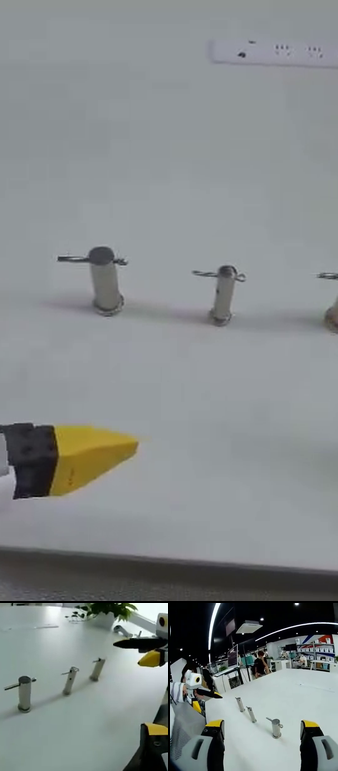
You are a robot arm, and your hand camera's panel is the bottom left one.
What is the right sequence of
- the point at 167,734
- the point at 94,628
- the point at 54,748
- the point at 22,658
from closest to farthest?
1. the point at 167,734
2. the point at 54,748
3. the point at 22,658
4. the point at 94,628

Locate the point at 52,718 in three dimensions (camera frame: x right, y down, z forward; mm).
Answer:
(-52, 56, 226)

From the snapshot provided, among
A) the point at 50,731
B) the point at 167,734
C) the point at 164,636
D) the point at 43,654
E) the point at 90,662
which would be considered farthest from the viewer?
the point at 90,662

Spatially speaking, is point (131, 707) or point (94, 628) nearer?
point (131, 707)

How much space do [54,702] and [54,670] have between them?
109mm

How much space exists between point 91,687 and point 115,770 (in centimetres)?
20.0

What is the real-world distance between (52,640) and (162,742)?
48.1 cm

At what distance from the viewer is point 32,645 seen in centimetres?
40.2

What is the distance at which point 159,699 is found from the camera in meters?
0.376

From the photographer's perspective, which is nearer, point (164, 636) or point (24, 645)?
point (164, 636)

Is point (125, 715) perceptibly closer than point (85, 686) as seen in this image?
Yes

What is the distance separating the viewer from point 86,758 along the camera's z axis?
190 millimetres

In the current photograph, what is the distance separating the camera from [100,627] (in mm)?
894

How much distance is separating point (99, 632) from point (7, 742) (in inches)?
29.66

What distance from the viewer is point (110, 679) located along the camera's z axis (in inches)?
14.82

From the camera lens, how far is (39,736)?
192 mm

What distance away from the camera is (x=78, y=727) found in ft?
0.755

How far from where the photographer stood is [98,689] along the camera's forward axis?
0.329 metres

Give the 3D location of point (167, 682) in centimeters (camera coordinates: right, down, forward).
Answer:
(35.0, -0.5, 49.2)

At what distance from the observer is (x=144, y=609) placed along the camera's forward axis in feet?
6.701

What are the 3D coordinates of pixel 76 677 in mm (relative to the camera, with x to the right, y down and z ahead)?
(-18, -24, 340)

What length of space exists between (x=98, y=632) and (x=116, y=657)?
309mm

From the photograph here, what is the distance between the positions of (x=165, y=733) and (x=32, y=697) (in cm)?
22.6
